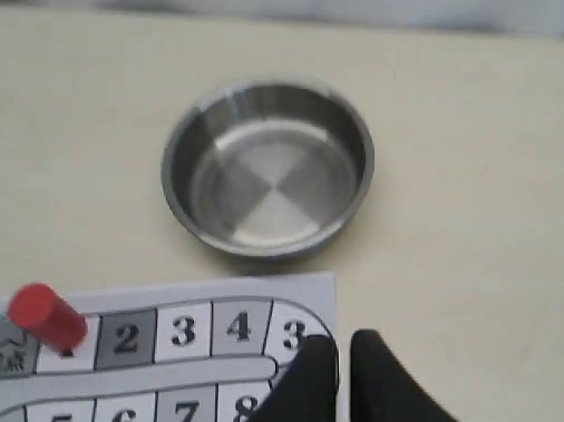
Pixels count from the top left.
Locate a steel bowl with one point. If something is missing from the image, reply "n/a".
=> column 177, row 168
